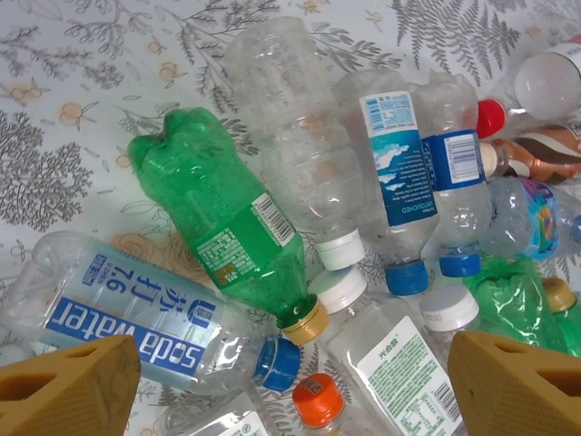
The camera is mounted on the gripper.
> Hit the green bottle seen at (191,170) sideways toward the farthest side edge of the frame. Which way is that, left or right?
right
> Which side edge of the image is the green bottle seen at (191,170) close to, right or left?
left
